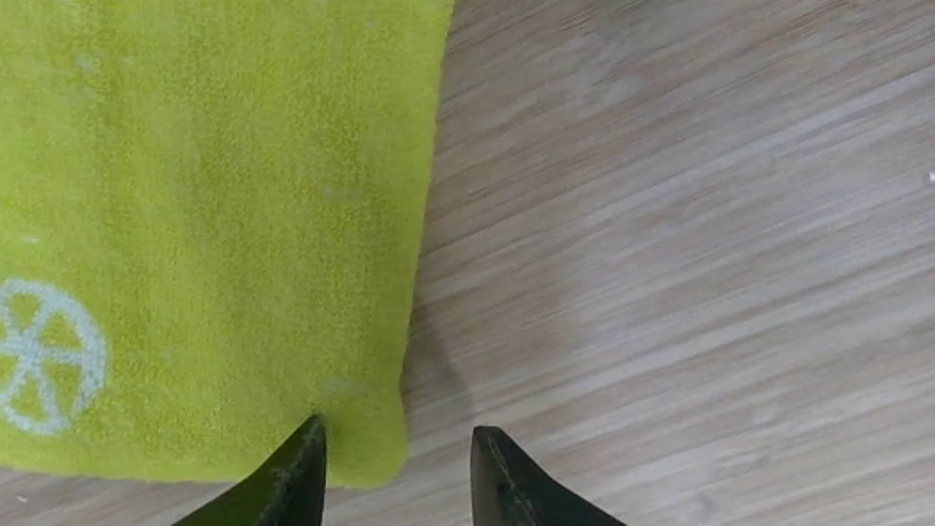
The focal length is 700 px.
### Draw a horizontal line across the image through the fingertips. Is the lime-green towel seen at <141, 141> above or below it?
above

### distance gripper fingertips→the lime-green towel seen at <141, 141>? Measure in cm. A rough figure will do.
about 8 cm

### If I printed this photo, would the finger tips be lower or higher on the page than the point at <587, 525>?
higher

